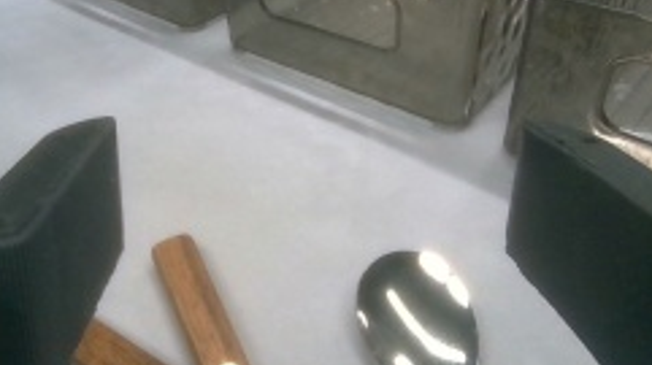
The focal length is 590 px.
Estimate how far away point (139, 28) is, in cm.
38.9
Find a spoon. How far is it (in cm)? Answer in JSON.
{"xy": [415, 312], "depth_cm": 18.5}
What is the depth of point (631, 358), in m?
0.075
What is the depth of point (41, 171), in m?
0.079
